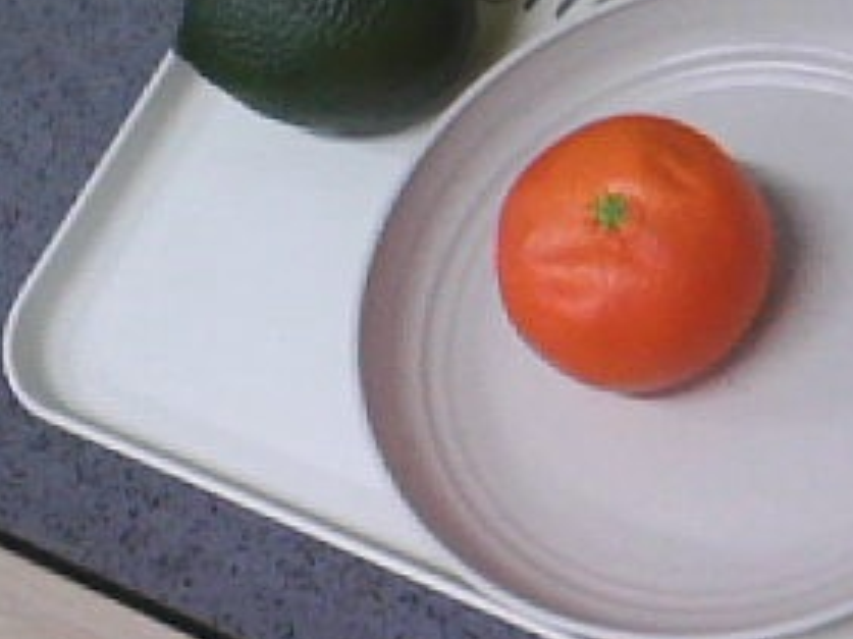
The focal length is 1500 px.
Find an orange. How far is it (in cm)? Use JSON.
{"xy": [631, 255], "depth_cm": 36.6}
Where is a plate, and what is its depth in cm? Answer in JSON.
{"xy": [753, 506], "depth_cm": 39.6}
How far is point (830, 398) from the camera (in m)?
0.40
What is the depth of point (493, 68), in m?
0.43
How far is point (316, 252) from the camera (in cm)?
46.1
